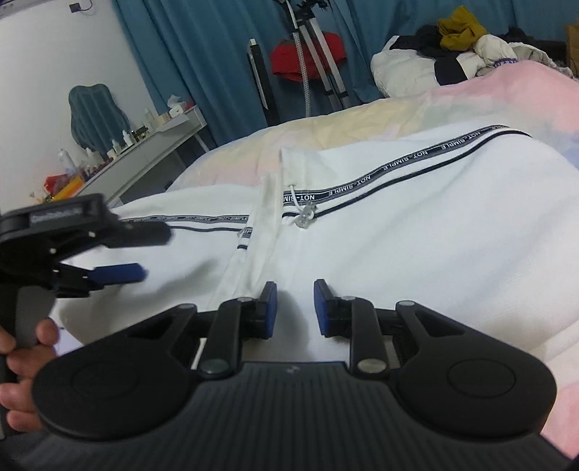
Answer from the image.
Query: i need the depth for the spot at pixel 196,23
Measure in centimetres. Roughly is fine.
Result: It's 129 centimetres away.
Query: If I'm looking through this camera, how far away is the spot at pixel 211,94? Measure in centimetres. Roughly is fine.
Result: I'd estimate 165 centimetres.
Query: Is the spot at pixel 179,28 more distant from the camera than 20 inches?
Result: Yep
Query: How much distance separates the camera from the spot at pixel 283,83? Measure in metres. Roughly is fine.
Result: Close to 1.45 metres.
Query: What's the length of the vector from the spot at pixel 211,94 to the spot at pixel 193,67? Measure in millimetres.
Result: About 243 millimetres, straight-line.
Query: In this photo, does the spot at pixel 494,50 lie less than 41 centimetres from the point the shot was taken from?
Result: Nope
